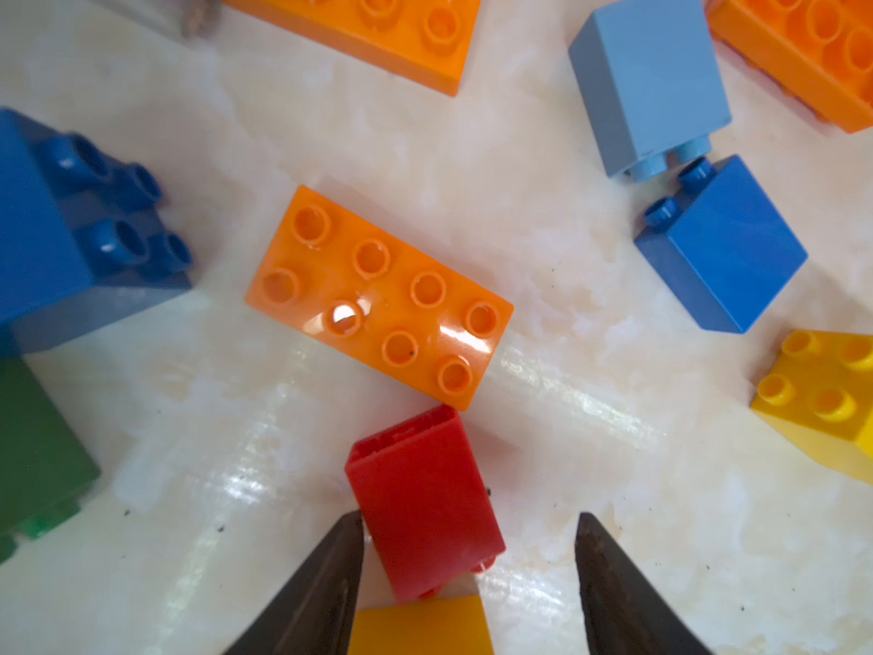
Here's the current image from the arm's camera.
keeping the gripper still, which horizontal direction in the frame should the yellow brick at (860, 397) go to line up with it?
Left
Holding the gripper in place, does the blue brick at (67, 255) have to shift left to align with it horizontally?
No
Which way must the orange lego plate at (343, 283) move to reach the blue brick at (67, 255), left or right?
Left
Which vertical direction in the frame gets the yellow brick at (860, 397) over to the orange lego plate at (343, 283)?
Up
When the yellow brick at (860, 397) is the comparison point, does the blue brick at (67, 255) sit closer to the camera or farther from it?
Closer
